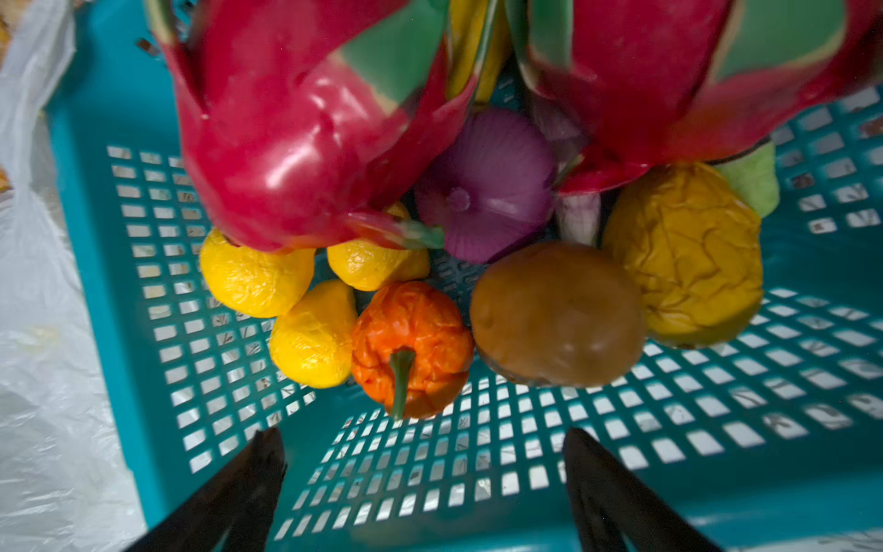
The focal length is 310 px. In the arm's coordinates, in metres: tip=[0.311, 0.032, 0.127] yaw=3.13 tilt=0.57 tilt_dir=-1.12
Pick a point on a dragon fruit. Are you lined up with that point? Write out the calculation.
Dragon fruit: at (317, 116)
Where the gripper would land: (456, 381)
Offset right in the picture ≈ -0.026 m
Offset up in the picture ≈ 0.091 m
Picture right, in the arm's axes = (cos(yaw), sin(yaw)) = (cos(3.13), sin(3.13)) = (-1.000, 0.012)
Picture up, in the arm's axes = (-sin(yaw), cos(yaw)) = (-0.012, -1.000)
Move = offset right × picture right + offset up × picture up = -0.026 × (-1.000, 0.012) + 0.091 × (-0.012, -1.000) = (0.025, -0.091) m
Goal = tip + move = (0.311, 0.032) + (0.025, -0.091) = (0.336, -0.059) m
Length of the move = √(0.025² + (-0.091)²) = 0.094 m
Lined up (within 0.02 m)? 0.094 ≥ 0.02, so no
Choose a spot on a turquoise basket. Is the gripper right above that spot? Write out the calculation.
Turquoise basket: at (746, 426)
Where the gripper would land: (456, 381)
Offset right in the picture ≈ 0.096 m
Offset up in the picture ≈ 0.004 m
Picture right, in the arm's axes = (cos(yaw), sin(yaw)) = (cos(3.13), sin(3.13)) = (-1.000, 0.012)
Picture up, in the arm's axes = (-sin(yaw), cos(yaw)) = (-0.012, -1.000)
Move = offset right × picture right + offset up × picture up = 0.096 × (-1.000, 0.012) + 0.004 × (-0.012, -1.000) = (-0.096, -0.003) m
Goal = tip + move = (0.311, 0.032) + (-0.096, -0.003) = (0.215, 0.029) m
Length of the move = √((-0.096)² + (-0.003)²) = 0.096 m
Lined up (within 0.02 m)? 0.096 ≥ 0.02, so no
